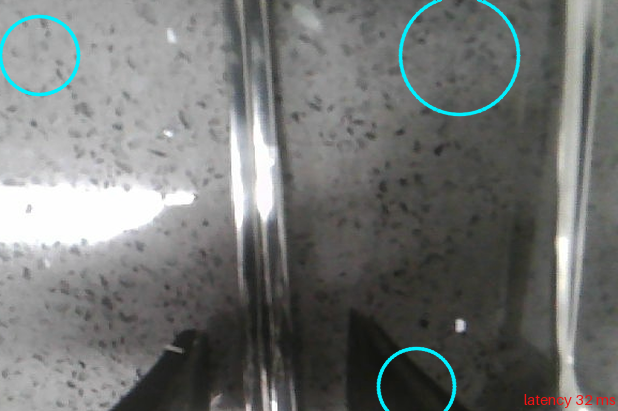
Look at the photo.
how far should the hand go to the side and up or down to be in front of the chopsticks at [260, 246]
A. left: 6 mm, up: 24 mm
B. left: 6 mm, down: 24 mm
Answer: A
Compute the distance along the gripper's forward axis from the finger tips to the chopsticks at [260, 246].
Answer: 13 mm
